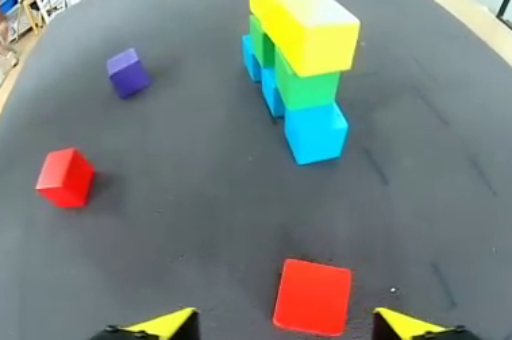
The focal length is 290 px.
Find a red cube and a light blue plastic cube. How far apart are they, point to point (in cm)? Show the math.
Red cube: at (312, 298), depth: about 11.6 cm
Light blue plastic cube: at (316, 132), depth: about 15.9 cm
Offset in the image plane: about 8.2 cm
Depth offset = 15.9 - 11.6 = 4.3 cm
Distance = sqrt(offset in the image plane^2 + depth offset^2) = sqrt(8.2^2 + 4.3^2) = 9.3 cm
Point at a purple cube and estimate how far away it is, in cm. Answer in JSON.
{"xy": [127, 73], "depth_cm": 18.7}
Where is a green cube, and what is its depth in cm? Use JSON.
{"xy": [301, 92], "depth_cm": 14.6}
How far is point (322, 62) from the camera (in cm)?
12.3
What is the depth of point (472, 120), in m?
0.210
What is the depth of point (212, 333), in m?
0.134
